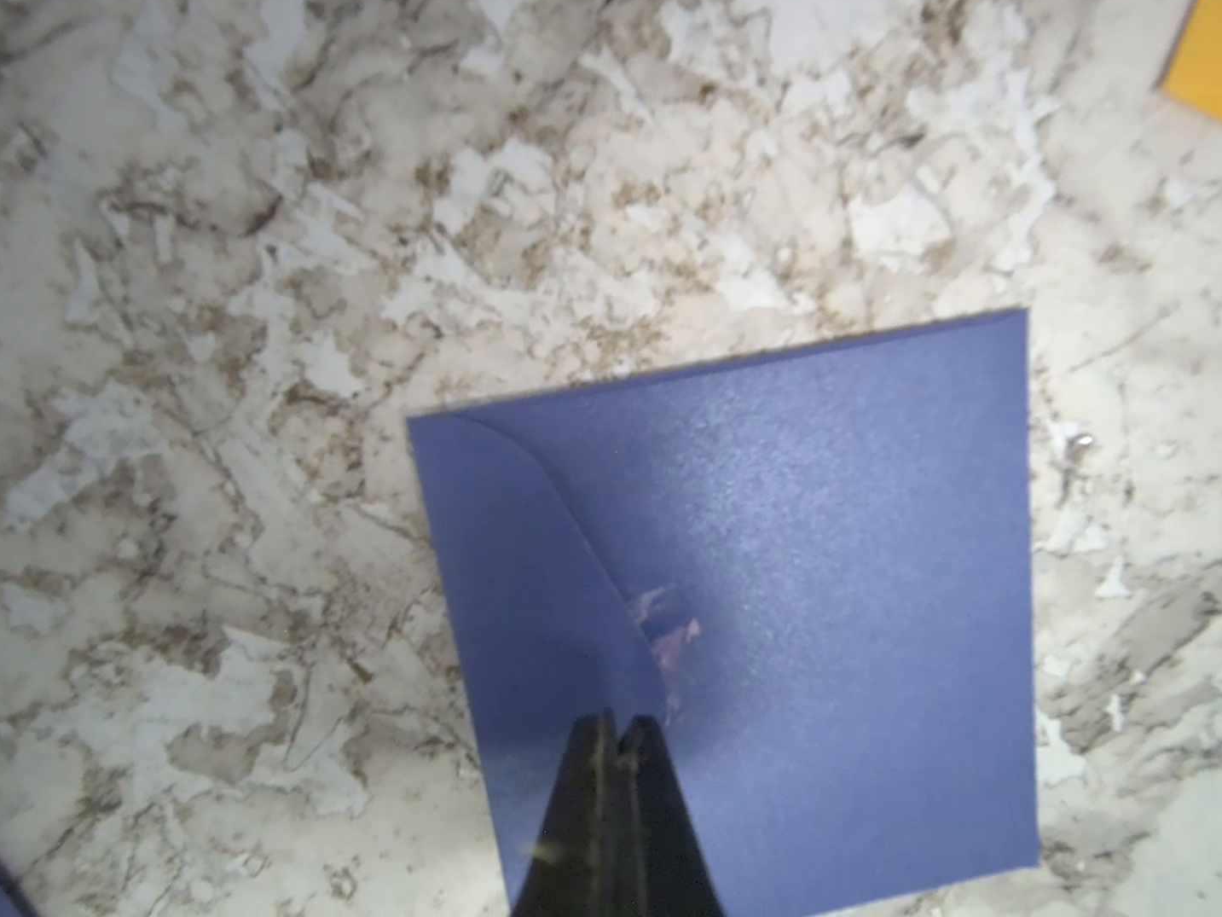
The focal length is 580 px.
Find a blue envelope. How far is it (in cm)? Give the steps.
Location: (824, 568)
Edge pixels: (467, 691), (1031, 592)
Span in the image = √((1031 - 467)² + (691 - 592)²) = 573 px
Physical span ≈ 10.6 cm
Distance = focal length × physical span / span in the image = 580 × 10.6 / 573 = 10.7 cm
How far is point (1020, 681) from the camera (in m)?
0.111
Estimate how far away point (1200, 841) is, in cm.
12.0
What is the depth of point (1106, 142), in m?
0.096
